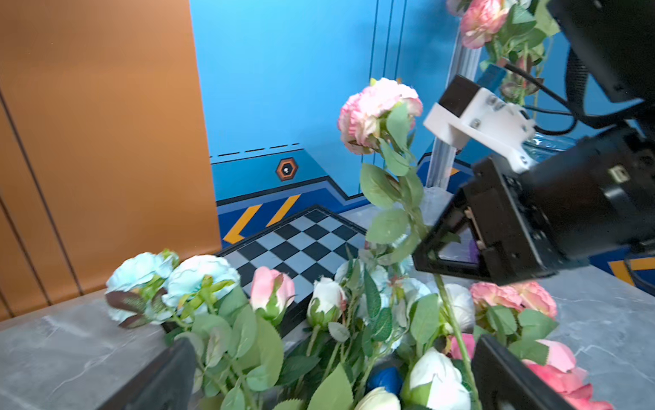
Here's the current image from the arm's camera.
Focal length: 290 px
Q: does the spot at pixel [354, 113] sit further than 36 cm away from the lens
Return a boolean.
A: false
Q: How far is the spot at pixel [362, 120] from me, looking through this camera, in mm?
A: 266 mm
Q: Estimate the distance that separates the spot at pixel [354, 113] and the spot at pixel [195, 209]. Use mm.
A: 337 mm
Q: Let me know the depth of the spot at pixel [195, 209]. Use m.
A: 0.48 m
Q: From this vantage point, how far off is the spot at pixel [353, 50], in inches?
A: 20 in
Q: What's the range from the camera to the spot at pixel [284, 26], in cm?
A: 44 cm
